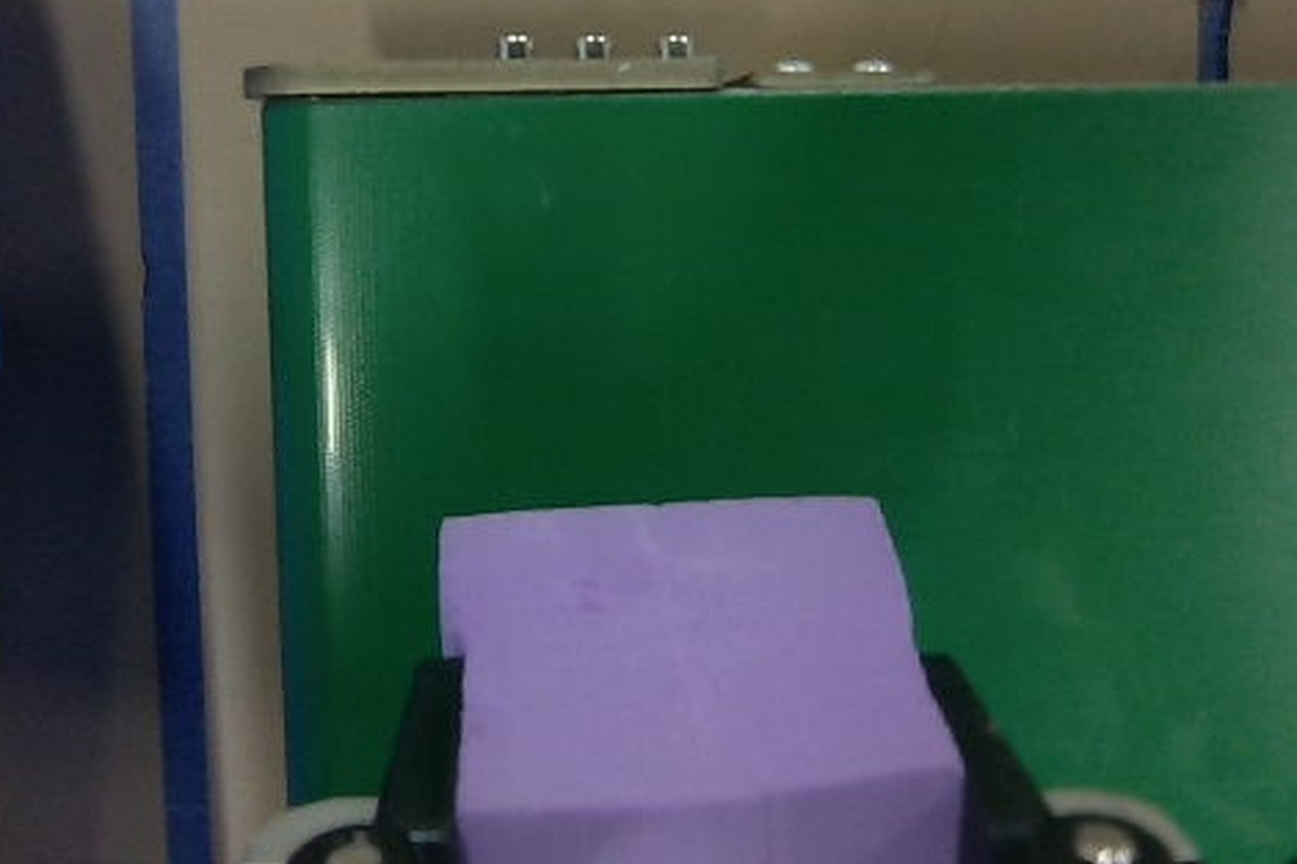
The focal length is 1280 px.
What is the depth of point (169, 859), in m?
0.291
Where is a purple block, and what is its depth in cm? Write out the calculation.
Pixel: (707, 746)
Endpoints: (464, 714), (936, 714)
Size in the image = 936 - 464 = 472 px
True size ≈ 4.9 cm
Distance from the camera = focal length · true size / size in the image = 1280 · 4.9 / 472 = 13.3 cm
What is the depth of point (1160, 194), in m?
0.227
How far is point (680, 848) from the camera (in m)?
0.122
